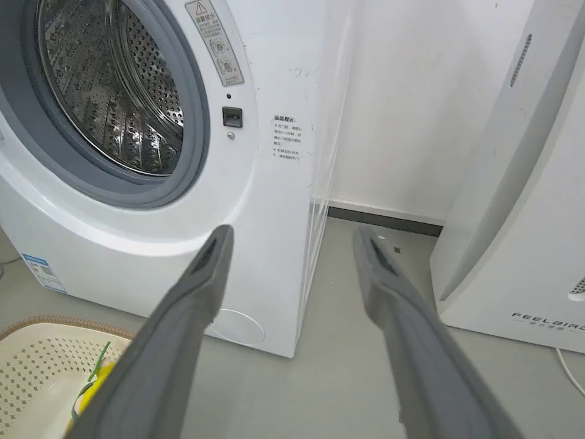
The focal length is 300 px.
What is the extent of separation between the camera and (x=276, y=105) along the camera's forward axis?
297 mm

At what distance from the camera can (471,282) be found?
57.8cm

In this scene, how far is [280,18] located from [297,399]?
1.929 ft

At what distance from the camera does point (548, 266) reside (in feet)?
1.654

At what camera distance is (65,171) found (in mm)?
461

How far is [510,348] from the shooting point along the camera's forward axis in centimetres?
65.5

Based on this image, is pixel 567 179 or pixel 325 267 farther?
pixel 325 267

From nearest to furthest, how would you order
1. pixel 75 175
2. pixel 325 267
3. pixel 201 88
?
pixel 201 88
pixel 75 175
pixel 325 267

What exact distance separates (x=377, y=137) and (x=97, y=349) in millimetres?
779

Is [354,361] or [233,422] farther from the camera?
[354,361]

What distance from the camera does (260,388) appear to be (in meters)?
0.565

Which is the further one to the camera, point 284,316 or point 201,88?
point 284,316

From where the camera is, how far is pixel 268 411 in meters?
0.535

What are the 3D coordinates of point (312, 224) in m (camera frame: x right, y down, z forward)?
(0.028, 0.006, 0.417)

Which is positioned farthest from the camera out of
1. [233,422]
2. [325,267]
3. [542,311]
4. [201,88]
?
[325,267]

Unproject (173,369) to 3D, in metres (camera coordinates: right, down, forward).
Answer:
(-0.026, 0.032, 0.064)

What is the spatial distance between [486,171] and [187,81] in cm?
52.6

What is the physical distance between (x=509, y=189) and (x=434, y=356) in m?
0.541

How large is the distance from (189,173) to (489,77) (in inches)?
26.74

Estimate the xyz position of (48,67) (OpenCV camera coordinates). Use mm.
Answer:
(-394, -246, 461)

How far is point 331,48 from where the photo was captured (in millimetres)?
289

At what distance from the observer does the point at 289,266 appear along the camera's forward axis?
0.429 metres

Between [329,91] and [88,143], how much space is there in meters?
0.449
